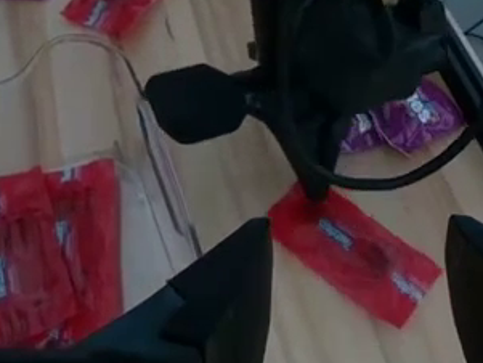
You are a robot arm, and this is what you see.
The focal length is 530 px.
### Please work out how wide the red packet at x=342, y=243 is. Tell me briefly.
Around 2.0 in, I'd say.

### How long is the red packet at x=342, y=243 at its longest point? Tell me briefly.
Around 4.2 in, longest side.

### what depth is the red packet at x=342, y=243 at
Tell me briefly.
13.3 in, roughly.

